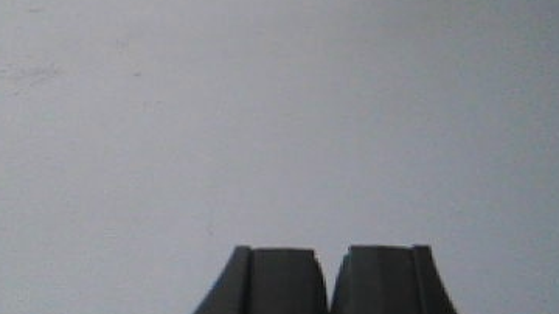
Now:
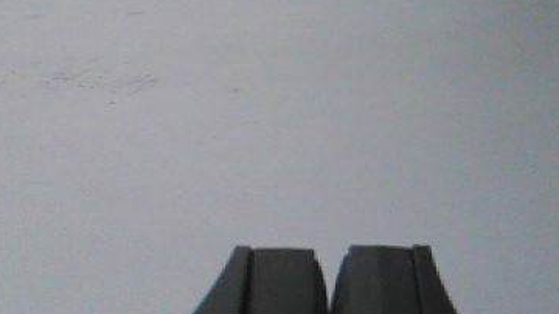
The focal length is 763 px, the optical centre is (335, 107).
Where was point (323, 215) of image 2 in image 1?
[223, 176]
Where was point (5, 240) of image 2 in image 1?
out of view
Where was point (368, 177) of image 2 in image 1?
[264, 142]
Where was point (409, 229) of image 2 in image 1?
[300, 182]
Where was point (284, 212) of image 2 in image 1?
[187, 176]
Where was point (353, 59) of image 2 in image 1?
[250, 41]
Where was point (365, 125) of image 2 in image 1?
[261, 97]
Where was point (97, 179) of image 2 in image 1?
[4, 161]
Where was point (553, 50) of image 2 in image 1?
[432, 23]
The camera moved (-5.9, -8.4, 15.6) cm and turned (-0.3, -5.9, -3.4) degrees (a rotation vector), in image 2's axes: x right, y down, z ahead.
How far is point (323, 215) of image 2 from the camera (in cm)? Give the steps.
Match in image 1: (223, 176)
Lens distortion: small
Without the rotation = (223, 176) rotated by (0.3, 5.9, 3.4) degrees = (299, 167)
Parallax in y = 167 - 215 = -48 px
Pixels from centre = 167 - 107 = 60 px
Depth = (focal length * move down - pixels from centre * move ahead) / parallax = (763 * (-8.4) - 60 * 15.6) / (-48) = (-6409.2 - 936) / (-48) = -7345.2 / (-48) = 153.0 cm
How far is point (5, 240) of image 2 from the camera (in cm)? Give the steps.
Match in image 1: out of view, so can't triangulate
Depth by eye ~ 155.7 cm
